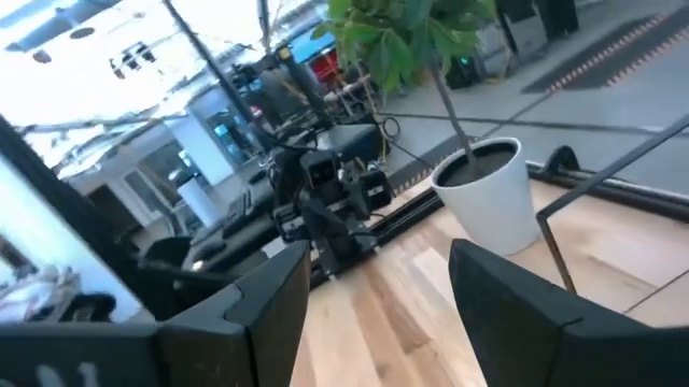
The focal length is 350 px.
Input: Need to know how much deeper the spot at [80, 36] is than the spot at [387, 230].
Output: Around 2644 mm
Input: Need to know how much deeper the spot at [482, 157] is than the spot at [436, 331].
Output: Around 73 mm
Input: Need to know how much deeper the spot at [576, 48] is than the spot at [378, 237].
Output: Around 3114 mm
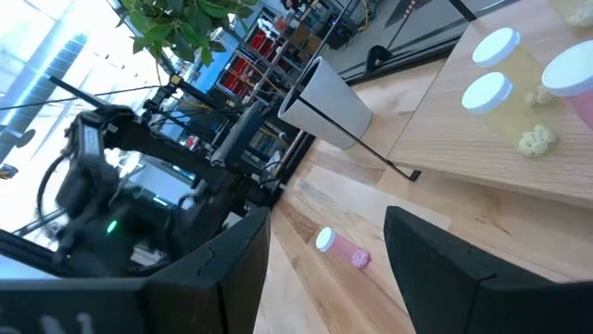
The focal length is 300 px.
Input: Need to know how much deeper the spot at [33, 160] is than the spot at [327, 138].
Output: Around 2945 mm
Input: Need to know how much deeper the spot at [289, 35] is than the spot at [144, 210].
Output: Around 3364 mm
